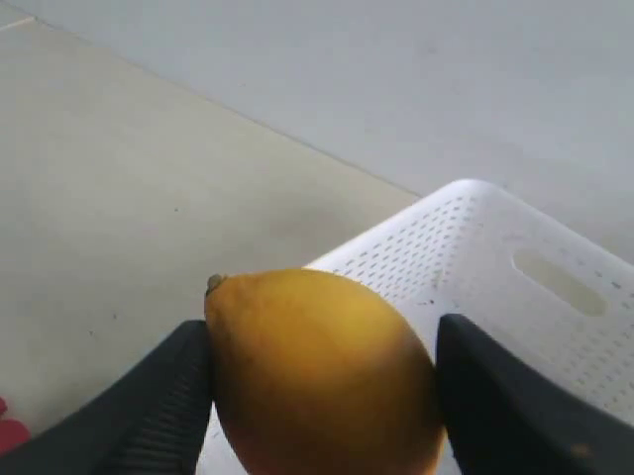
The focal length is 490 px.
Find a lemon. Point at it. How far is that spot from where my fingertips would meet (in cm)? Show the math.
Where the fingertips would meet: at (321, 355), depth ≈ 12.0 cm
Lemon: at (317, 346), depth ≈ 9.9 cm
Ahead = object depth - fingertip depth = 9.9 - 12.0 = -2.1 cm
Right of the fingertips ≈ -0.1 cm
Down from the fingertips ≈ -0.8 cm
Distance = √(ahead² + right² + down²) = √((-2.1)² + (-0.1)² + (-0.8)²) = 2.2 cm
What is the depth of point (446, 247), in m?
0.310
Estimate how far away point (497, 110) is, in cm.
33.6
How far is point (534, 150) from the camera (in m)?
0.336
